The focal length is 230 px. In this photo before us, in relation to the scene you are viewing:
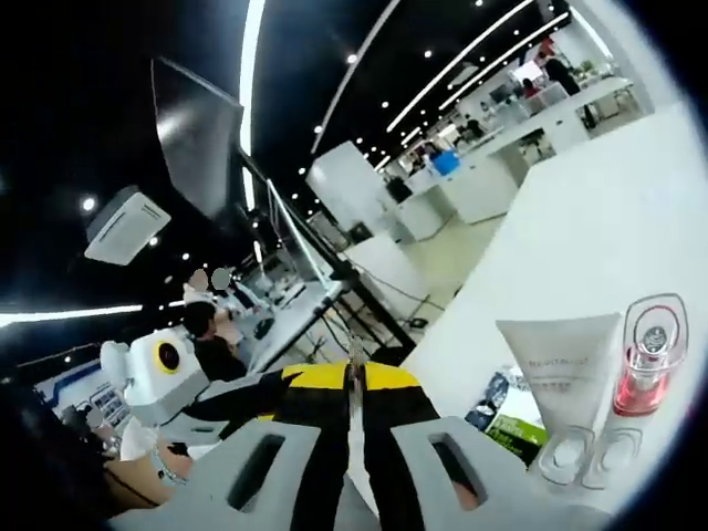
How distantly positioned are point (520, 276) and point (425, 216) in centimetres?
334.7

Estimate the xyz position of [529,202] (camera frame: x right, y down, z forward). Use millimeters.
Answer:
(516, -175, 540)

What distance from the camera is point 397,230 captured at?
429.0cm

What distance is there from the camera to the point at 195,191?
0.66 metres

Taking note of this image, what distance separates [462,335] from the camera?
0.36 metres

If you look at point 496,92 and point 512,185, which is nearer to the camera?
point 512,185

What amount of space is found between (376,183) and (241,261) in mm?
3099

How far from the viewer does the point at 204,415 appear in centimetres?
11.6

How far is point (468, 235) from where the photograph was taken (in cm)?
264.7

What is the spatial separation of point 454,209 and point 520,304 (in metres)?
3.71

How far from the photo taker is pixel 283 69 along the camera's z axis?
1.97 m

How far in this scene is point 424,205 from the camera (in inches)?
137.41

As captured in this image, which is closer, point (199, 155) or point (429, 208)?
point (199, 155)

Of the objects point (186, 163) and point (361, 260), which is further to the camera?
point (361, 260)

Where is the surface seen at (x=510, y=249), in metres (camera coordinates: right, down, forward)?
(0.355, -0.028, 0.453)

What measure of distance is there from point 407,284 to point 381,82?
11.825 feet

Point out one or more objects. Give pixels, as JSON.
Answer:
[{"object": "gold sachet", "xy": [353, 356]}, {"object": "white tube", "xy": [563, 366]}, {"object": "clear case", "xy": [646, 356]}]

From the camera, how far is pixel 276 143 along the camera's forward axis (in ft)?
11.01
